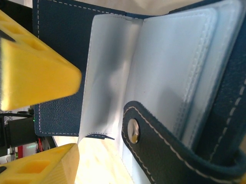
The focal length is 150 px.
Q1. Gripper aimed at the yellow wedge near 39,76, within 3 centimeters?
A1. No.

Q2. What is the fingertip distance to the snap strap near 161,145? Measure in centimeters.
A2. 5

